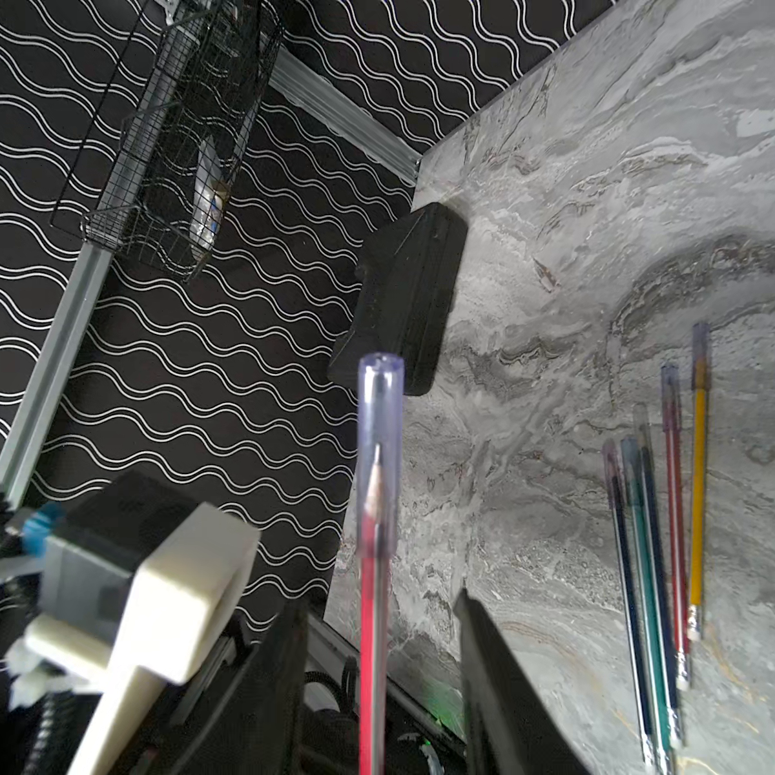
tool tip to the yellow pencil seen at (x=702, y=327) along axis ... 23.1 cm
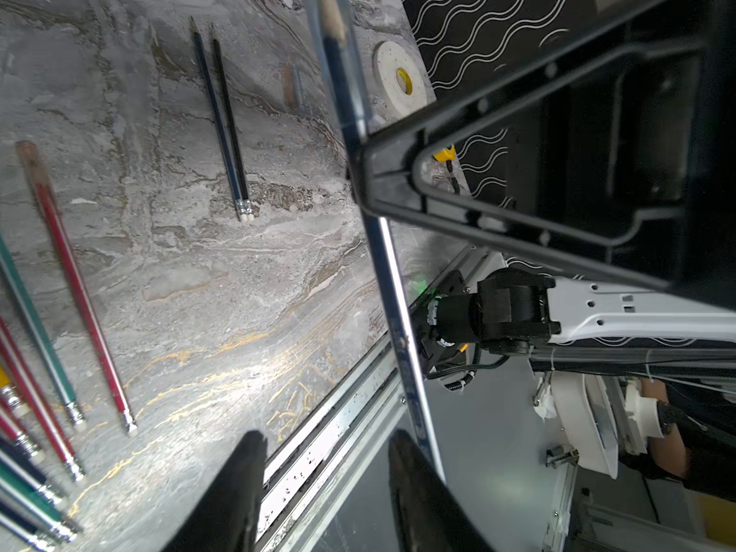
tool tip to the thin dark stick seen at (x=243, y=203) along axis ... 22.9 cm
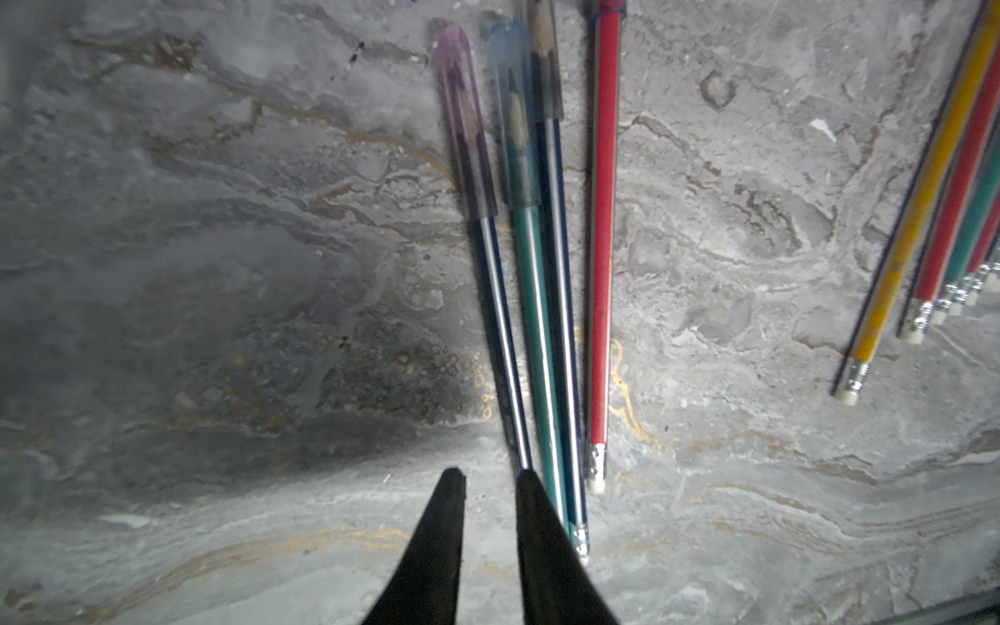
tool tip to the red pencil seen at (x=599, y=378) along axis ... 3.8 cm
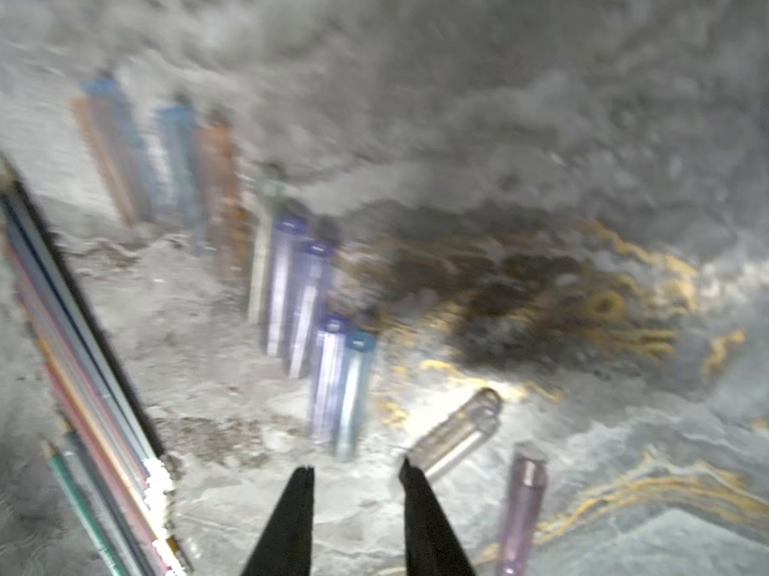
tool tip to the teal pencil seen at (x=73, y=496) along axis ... 13.6 cm
